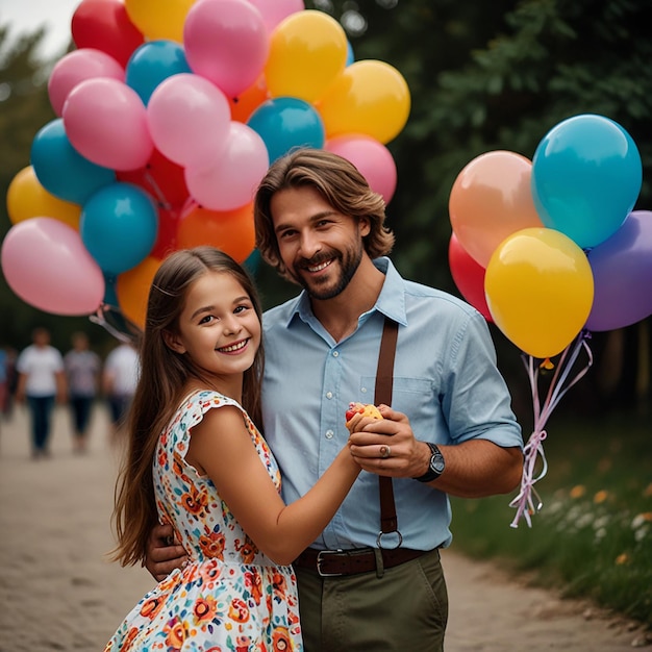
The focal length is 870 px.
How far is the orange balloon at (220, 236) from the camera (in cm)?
383.6
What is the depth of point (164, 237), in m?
4.09
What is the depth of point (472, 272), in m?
3.47
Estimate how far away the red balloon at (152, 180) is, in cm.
406.6
